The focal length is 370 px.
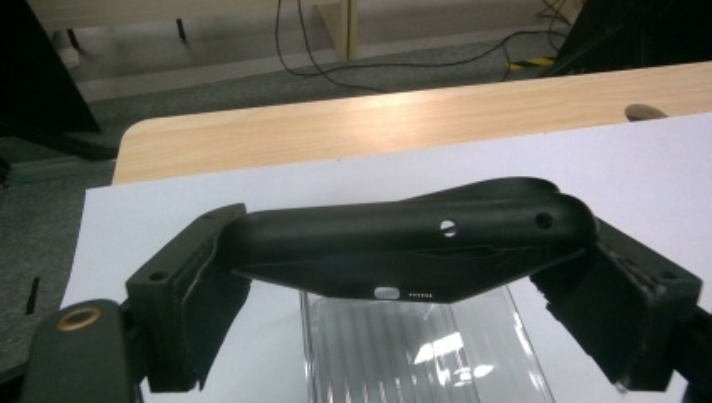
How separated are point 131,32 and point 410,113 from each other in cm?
176.1

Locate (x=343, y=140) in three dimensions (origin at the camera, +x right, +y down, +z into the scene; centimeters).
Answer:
(-1.3, -6.0, 35.9)

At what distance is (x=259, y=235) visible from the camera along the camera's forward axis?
7.7cm

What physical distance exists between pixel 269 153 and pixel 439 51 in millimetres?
1501

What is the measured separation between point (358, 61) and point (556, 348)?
1.504 m

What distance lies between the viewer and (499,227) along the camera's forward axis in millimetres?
73

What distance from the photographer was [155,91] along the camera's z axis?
1.417m

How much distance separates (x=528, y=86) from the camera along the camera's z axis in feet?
1.378

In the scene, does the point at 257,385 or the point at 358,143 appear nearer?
the point at 257,385

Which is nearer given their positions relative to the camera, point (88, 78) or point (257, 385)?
point (257, 385)

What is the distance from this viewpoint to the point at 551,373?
0.225 m

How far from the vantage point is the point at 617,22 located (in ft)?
3.990

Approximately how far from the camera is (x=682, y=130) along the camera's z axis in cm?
35.8

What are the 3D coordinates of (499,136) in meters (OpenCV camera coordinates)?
(0.146, -0.066, 0.371)

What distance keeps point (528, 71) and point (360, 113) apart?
1.507 m

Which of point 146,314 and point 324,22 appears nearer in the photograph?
point 146,314

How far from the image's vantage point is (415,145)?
0.359m
